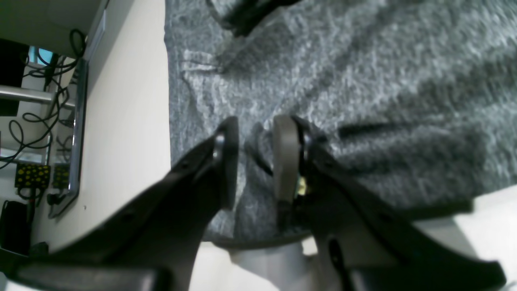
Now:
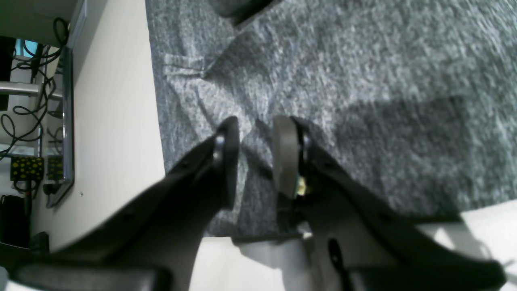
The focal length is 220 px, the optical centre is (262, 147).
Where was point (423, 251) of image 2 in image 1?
on the gripper
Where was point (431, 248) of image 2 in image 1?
on the gripper
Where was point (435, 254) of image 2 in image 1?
on the gripper
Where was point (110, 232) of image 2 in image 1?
on the gripper
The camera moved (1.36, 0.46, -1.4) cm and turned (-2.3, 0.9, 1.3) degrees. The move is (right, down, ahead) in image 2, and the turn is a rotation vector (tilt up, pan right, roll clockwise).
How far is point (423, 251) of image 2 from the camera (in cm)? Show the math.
Same point in image 1: it moves with the camera, so can't triangulate
Depth by eye ≈ 4.9 cm
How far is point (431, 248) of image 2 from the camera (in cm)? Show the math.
Same point in image 1: it moves with the camera, so can't triangulate
Depth by eye ≈ 5.1 cm
